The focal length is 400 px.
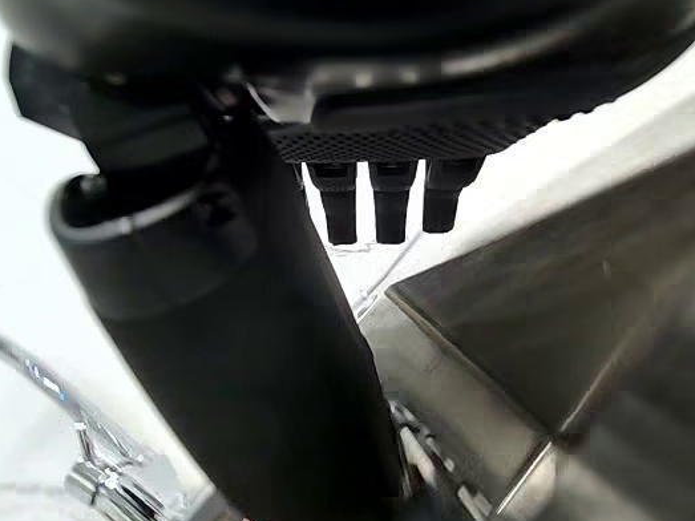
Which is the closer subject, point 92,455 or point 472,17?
point 472,17

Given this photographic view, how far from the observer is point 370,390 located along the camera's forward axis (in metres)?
0.07

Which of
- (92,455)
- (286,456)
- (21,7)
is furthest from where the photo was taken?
(92,455)

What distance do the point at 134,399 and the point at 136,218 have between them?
1.594ft

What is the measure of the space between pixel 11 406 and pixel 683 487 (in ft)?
1.92

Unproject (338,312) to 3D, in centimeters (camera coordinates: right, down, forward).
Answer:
(-0.2, 0.9, 6.5)

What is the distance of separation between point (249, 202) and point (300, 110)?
16 mm

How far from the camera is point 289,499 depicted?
0.226 feet

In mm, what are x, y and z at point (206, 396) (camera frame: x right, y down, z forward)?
(-20, 19, 57)

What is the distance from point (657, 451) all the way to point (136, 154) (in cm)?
23.0

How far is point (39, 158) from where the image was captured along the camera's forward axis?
47.1cm

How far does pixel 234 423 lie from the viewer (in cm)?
6.0

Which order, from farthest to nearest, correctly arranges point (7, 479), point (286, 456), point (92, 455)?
point (7, 479)
point (92, 455)
point (286, 456)

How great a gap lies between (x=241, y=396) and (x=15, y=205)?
1.797 feet

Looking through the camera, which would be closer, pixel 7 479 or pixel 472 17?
pixel 472 17

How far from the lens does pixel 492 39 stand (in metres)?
0.05

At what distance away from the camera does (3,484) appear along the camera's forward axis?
43.7cm

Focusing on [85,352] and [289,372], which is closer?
[289,372]

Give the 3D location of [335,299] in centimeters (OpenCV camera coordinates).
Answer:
(-0.2, 0.7, 6.6)

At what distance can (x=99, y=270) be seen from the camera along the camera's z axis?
4.9cm

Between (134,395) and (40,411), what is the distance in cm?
9.9

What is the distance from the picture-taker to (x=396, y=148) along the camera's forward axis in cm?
7.5

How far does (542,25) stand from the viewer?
46 mm
